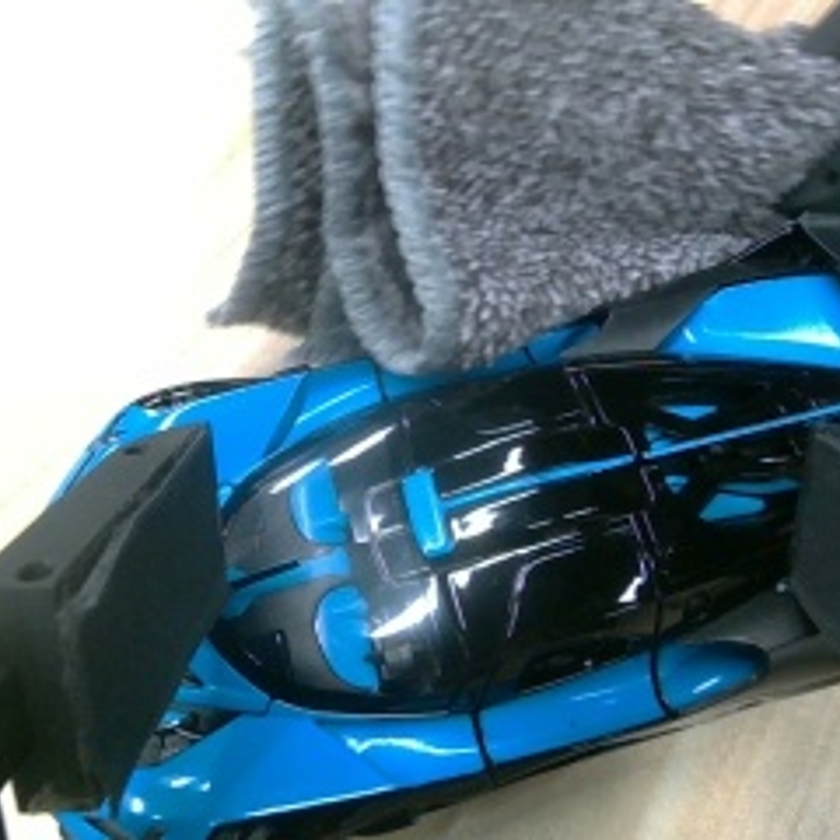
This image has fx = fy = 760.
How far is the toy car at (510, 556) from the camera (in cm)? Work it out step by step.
Real span ≈ 5.5 cm
Endpoints: (462, 371), (563, 760)
Span in pixels = sqrt((563 - 462)^2 + (760 - 371)^2) = 402 px
Distance = focal length * real span / span in pixels = 760 * 5.5 / 402 = 10.4 cm
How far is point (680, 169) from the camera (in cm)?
12.5
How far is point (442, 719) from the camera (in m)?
0.095
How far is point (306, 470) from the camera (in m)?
0.110
